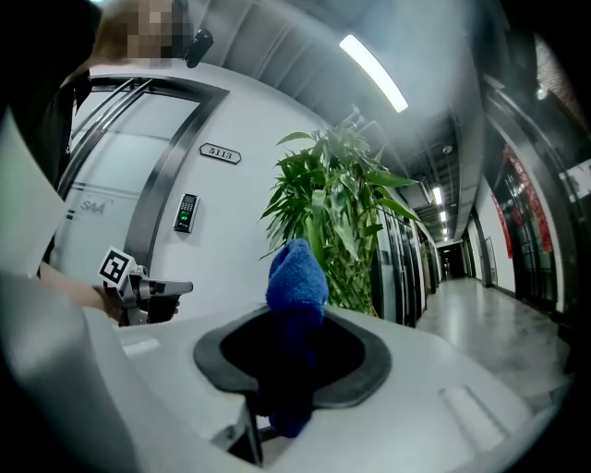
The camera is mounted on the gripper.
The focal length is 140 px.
Question: Please report the distance between the lens and the spot at pixel column 179, row 165.
Answer: 57.5cm.

Question: please estimate depth for the spot at pixel column 353, row 268
Answer: 45.7cm.

Question: What distance is the spot at pixel column 414, row 233 from the camera at?
Answer: 303.0cm.

Question: what is distance of the spot at pixel column 212, row 157 to the camera
Answer: 70.1cm.

Question: camera to the spot at pixel column 229, row 137 distance pls
Answer: 79.4cm.

Question: Depth check: is the spot at pixel column 229, row 187 in front of the spot at pixel column 269, row 210 from the camera's point of view? Write 1 for yes and 0 for no.
Answer: 0

